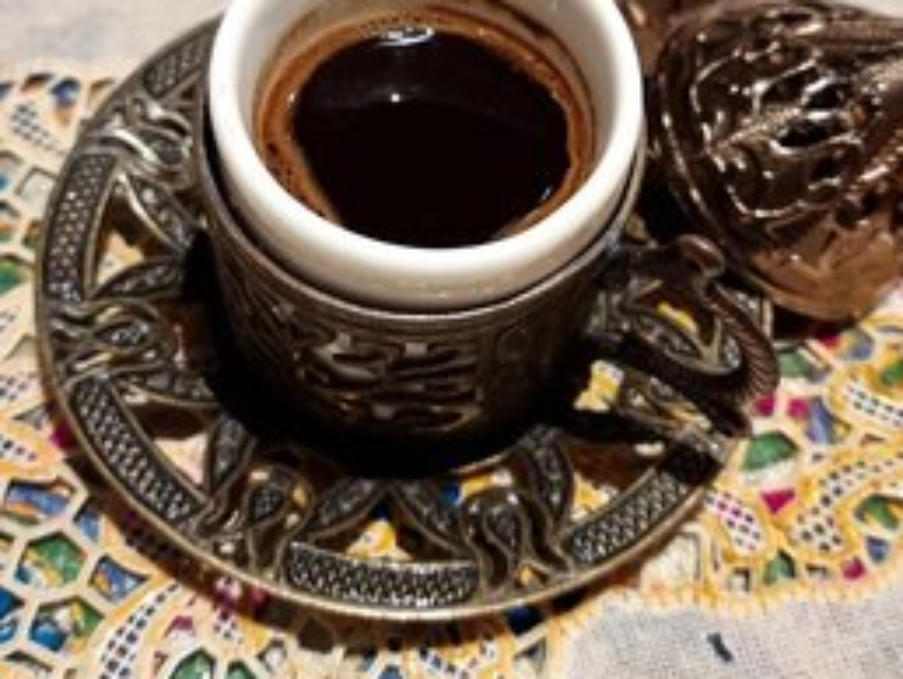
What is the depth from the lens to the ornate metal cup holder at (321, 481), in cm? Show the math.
Edge pixels: (51, 189), (706, 496)
Physical size parallel to the image plane ≈ 11.4 cm
Size in the image = √((706 − 51)² + (496 − 189)²) = 723 px
Focal length ≈ 1470 px
Distance from the camera = focal length × physical size ÷ size in the image = 1470 × 11.4 ÷ 723 = 23.2 cm
